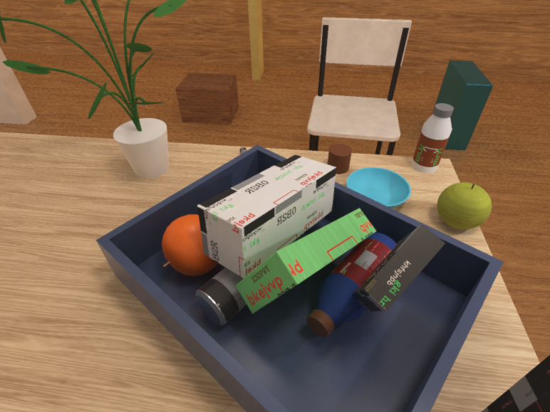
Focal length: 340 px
**Question:** the depth at the bowl at <380, 186>, in inches?
**Answer:** 24.4 in.

**Question:** Looking at this photo, what's the depth of the point at <301, 373>, in inches?
**Answer:** 14.8 in.

**Question:** How far from the box at <303, 259> is the cylinder at <340, 157>, in inches?
**Answer:** 13.3 in.

**Question:** Depth estimate for the box at <303, 259>, please. (in inches)
**Answer:** 13.3 in.

